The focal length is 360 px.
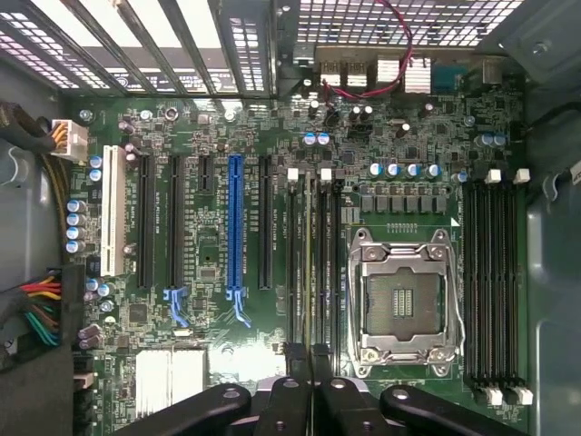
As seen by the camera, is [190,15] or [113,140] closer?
[190,15]

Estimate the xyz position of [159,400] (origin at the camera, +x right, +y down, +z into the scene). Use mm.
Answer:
(-86, 118, 235)

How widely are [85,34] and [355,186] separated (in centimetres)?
17.9

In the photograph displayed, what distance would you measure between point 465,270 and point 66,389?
0.884ft

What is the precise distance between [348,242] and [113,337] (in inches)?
6.90

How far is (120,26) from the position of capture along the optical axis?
16.8 centimetres

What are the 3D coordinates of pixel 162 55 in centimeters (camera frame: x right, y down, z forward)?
(-7.0, -9.1, 19.4)

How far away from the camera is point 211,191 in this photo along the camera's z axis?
0.248 meters

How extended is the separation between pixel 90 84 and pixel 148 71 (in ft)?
0.160

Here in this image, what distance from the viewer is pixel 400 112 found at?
0.255 metres

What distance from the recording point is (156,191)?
9.77 inches

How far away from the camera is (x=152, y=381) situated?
9.25 inches

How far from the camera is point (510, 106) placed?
10.18 inches

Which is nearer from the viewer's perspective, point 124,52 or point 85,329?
point 124,52

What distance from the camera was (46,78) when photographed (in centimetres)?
22.0

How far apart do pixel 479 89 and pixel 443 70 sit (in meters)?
0.028

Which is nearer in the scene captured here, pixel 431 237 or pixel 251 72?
pixel 251 72

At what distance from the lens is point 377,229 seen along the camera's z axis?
0.825 feet

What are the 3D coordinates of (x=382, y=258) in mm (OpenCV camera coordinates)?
(64, 25, 247)

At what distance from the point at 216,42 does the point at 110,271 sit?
0.155m

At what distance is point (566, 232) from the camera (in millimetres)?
225

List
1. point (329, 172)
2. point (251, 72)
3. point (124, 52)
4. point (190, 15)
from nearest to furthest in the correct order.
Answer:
point (190, 15), point (124, 52), point (251, 72), point (329, 172)

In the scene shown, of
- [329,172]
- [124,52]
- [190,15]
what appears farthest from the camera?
[329,172]
